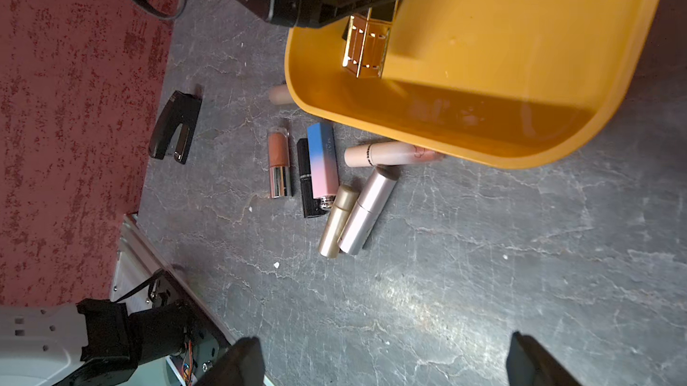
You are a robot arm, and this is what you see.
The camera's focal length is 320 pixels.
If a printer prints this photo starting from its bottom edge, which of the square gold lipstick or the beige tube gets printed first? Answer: the beige tube
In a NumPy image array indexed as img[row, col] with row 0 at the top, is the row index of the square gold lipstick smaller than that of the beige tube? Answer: yes
